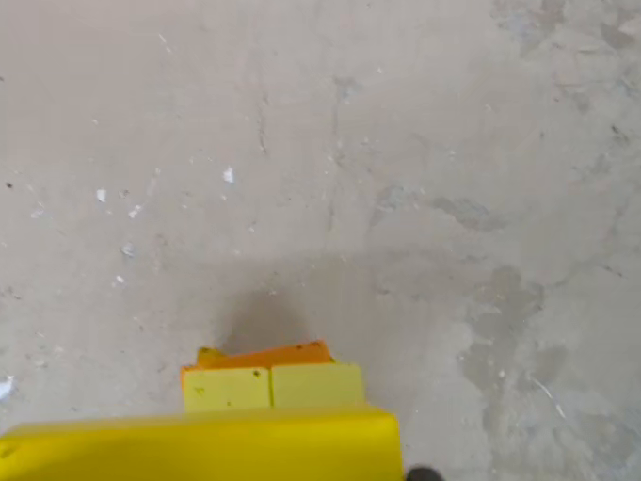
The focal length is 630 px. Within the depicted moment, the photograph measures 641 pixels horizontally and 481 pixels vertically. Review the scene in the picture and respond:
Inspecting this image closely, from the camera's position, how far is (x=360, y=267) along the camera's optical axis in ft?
1.089

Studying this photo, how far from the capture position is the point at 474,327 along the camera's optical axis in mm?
326

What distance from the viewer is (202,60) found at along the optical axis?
372mm

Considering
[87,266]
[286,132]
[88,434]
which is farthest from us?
[286,132]

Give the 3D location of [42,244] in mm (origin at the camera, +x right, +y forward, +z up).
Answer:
(-149, 321, -3)

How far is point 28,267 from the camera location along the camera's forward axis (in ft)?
1.035

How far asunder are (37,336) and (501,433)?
8.58 inches

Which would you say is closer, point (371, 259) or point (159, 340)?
point (159, 340)

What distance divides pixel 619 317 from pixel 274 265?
159 mm

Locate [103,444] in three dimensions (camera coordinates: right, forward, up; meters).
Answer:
(-0.032, 0.091, -0.027)

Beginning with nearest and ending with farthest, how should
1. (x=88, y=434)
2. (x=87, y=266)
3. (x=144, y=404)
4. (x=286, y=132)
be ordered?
(x=88, y=434), (x=144, y=404), (x=87, y=266), (x=286, y=132)

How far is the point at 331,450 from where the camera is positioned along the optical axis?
93mm

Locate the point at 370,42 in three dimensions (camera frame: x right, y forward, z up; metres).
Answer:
(0.028, 0.384, 0.112)

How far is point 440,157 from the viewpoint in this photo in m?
0.358

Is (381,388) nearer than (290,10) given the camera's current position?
Yes

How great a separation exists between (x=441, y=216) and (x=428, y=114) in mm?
58

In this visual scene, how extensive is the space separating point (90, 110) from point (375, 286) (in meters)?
0.185

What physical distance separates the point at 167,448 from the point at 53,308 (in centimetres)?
24.6

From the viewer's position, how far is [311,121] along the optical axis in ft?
1.186

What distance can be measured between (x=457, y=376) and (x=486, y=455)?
1.24 inches

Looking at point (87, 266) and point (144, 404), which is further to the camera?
point (87, 266)

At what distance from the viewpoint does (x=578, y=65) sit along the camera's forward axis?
0.387 metres

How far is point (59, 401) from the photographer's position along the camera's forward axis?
29.5 centimetres
